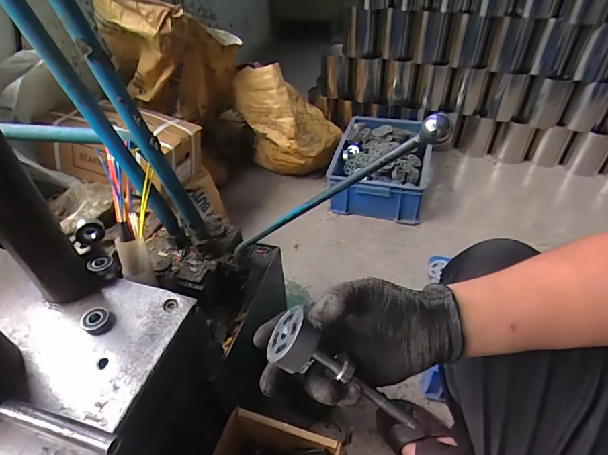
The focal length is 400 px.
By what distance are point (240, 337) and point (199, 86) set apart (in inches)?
30.88

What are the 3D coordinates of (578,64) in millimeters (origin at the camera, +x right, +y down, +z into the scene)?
(882, -524, 1321)

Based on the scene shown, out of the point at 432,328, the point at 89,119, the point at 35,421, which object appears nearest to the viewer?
the point at 432,328

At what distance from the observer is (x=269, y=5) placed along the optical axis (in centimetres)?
243.7

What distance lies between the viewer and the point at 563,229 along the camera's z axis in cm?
146.1

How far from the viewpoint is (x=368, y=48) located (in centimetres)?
152.0

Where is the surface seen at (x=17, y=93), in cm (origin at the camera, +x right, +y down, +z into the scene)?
(-67.9, -31.7, 94.1)

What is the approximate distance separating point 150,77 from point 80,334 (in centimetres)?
85.9

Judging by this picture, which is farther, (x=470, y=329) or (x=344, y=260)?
(x=344, y=260)

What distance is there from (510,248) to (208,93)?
100.7 cm

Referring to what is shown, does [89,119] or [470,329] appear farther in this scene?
[89,119]

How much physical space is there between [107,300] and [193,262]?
7.06 inches

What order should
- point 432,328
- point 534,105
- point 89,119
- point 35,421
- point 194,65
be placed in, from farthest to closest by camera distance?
1. point 534,105
2. point 194,65
3. point 89,119
4. point 35,421
5. point 432,328

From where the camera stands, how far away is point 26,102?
3.146 ft

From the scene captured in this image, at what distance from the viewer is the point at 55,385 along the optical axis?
449 millimetres

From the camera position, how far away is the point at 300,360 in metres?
0.330

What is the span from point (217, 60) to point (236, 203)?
0.460 m

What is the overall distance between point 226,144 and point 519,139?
1.088 m

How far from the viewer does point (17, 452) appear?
398mm

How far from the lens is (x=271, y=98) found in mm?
1226

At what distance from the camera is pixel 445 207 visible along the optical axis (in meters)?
1.409

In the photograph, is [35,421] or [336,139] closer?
[35,421]

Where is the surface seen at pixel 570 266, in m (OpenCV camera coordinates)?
(0.249, 0.036, 0.378)
